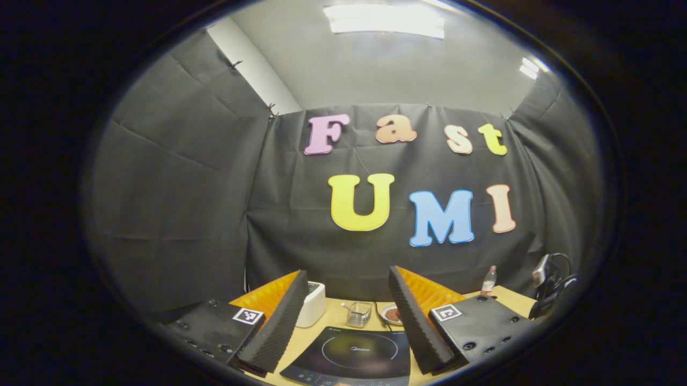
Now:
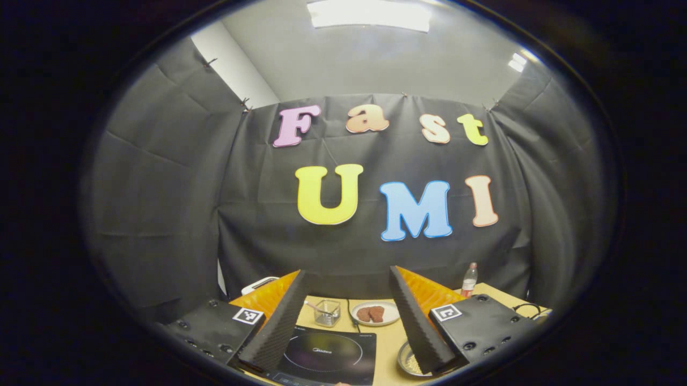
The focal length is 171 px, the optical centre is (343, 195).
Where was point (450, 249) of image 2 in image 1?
[472, 253]
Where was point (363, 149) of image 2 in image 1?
[392, 158]
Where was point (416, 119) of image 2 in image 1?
[441, 129]
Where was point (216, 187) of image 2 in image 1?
[246, 192]
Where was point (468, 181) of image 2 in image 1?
[489, 190]
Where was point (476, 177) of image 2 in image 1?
[497, 186]
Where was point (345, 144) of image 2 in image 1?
[376, 153]
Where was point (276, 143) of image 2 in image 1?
[307, 151]
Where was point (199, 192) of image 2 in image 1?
[229, 196]
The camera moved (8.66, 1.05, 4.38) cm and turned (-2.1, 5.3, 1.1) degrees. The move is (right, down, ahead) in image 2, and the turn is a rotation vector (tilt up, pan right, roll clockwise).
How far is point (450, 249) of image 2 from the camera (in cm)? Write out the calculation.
In image 1: (472, 253)
Lens distortion: too large to triangulate
Estimated depth ≈ 70.6 cm
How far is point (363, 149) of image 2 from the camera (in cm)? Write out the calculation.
In image 1: (392, 158)
Lens distortion: too large to triangulate
Estimated depth ≈ 90.5 cm
